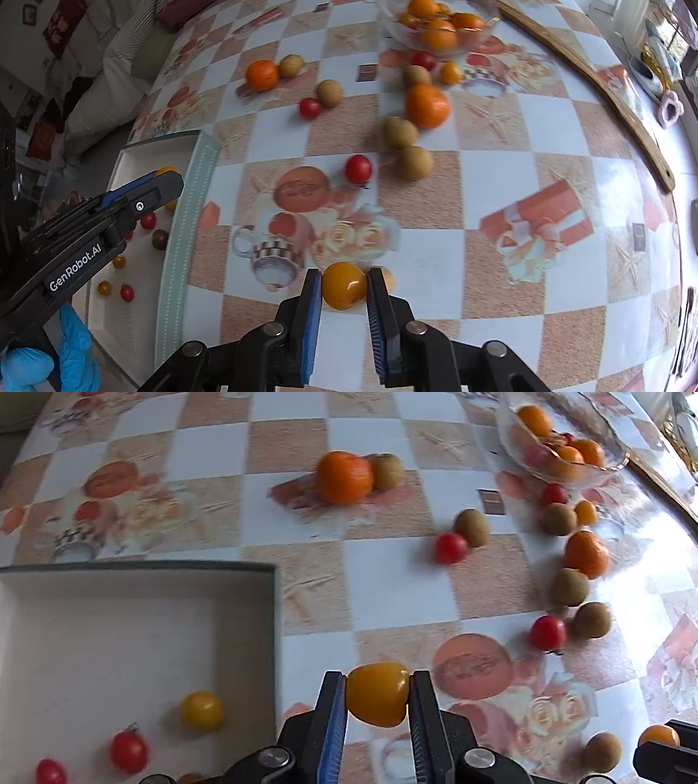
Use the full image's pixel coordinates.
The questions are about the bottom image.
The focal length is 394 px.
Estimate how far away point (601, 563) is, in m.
0.249
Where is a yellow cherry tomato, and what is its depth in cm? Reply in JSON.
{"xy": [379, 693], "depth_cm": 11.4}
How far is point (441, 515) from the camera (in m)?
0.278
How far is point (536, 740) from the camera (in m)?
0.207
